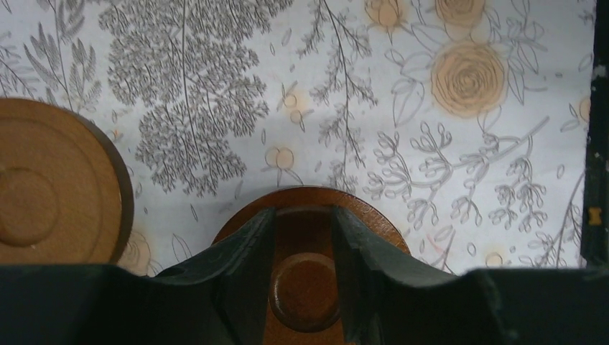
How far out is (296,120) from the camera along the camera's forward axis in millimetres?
161

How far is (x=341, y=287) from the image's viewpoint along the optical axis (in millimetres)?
114

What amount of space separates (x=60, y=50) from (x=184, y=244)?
121 mm

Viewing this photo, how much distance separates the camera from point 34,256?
0.512 feet

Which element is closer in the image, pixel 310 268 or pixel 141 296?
pixel 141 296

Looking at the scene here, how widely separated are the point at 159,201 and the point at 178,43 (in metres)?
0.08

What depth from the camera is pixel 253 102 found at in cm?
16.1

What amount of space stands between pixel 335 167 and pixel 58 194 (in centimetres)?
14.3

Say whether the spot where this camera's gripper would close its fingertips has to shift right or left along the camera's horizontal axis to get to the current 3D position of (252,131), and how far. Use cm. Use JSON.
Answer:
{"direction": "left", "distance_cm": 2.6}

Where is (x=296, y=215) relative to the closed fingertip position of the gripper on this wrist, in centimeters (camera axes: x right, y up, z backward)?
(-0.3, 0.0, -0.1)

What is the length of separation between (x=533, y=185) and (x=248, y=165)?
0.15 metres

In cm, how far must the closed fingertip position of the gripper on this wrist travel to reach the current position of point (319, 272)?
3.1

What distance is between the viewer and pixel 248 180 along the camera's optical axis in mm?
162

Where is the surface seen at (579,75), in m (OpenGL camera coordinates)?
(0.142, 0.052, -0.159)

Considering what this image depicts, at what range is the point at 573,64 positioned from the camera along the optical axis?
0.522 feet

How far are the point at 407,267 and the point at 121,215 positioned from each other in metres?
0.14

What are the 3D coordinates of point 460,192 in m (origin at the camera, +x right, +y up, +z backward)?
(0.081, -0.009, -0.161)

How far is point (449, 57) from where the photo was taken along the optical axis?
160 millimetres

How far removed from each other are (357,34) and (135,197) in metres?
0.14

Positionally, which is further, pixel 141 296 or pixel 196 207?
pixel 196 207

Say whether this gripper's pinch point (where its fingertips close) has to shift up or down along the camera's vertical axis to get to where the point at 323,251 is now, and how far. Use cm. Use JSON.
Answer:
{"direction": "down", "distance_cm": 1.9}

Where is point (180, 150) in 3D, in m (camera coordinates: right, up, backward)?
(-0.066, 0.013, -0.162)

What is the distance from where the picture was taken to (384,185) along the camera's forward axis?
0.16 m

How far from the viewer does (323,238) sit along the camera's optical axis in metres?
0.15

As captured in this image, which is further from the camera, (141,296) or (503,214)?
(503,214)
